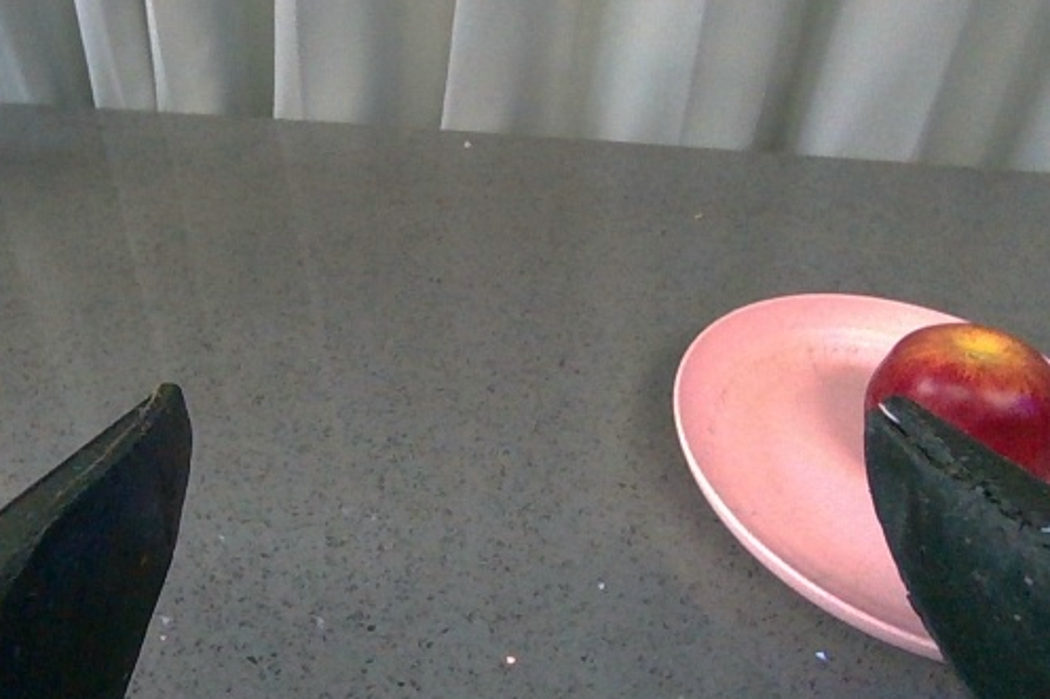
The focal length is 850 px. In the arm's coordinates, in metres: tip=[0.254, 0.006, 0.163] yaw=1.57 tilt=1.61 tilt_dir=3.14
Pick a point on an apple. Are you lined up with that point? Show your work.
Apple: at (968, 387)
Spot straight below the gripper: below the image
Gap right in the image ≈ 0.220 m
Gap up in the image ≈ 0.206 m
Image right, in the arm's axes = (cos(yaw), sin(yaw)) = (cos(1.57), sin(1.57)) = (0.001, 1.000)
Image up, in the arm's axes = (-sin(yaw), cos(yaw)) = (-1.000, 0.001)
Move = gap right * image right + gap up * image up = 0.220 * (0.001, 1.000) + 0.206 * (-1.000, 0.001) = (-0.206, 0.220) m
Target = tip + move = (0.254, 0.006) + (-0.206, 0.220) = (0.048, 0.226) m
Length of the move = sqrt((-0.206)^2 + 0.220^2) = 0.301 m
Lined up (within 0.02 m)? 0.301 >= 0.02, so no
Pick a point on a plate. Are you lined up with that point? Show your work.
Plate: at (772, 436)
Spot straight below the gripper: below the image
Gap right in the image ≈ 0.164 m
Gap up in the image ≈ 0.247 m
Image right, in the arm's axes = (cos(yaw), sin(yaw)) = (cos(1.57), sin(1.57)) = (0.001, 1.000)
Image up, in the arm's axes = (-sin(yaw), cos(yaw)) = (-1.000, 0.001)
Move = gap right * image right + gap up * image up = 0.164 * (0.001, 1.000) + 0.247 * (-1.000, 0.001) = (-0.247, 0.164) m
Target = tip + move = (0.254, 0.006) + (-0.247, 0.164) = (0.007, 0.170) m
Length of the move = sqrt((-0.247)^2 + 0.164^2) = 0.296 m
Lined up (within 0.02 m)? 0.296 >= 0.02, so no
